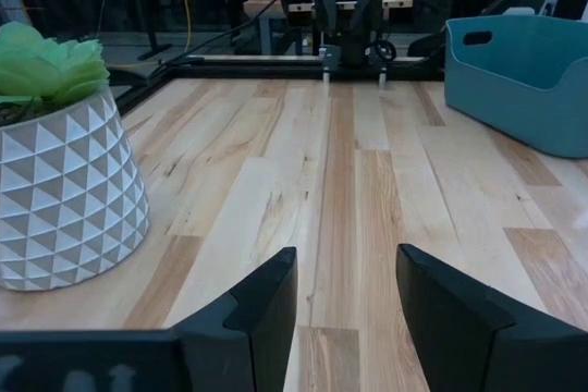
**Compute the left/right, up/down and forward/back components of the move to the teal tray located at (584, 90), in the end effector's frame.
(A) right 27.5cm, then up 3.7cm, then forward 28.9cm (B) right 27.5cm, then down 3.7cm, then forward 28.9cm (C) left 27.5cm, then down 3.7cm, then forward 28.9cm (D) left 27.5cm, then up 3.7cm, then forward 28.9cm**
(A)

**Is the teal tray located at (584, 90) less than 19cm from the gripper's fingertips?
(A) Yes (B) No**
(B)

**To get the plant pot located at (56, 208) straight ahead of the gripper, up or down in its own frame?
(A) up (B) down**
(B)

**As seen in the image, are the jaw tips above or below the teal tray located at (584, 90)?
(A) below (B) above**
(A)

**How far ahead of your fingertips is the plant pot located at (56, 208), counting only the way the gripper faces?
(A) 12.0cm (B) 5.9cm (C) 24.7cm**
(A)

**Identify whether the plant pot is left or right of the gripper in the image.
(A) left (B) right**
(A)

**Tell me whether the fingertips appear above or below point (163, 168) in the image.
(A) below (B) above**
(A)

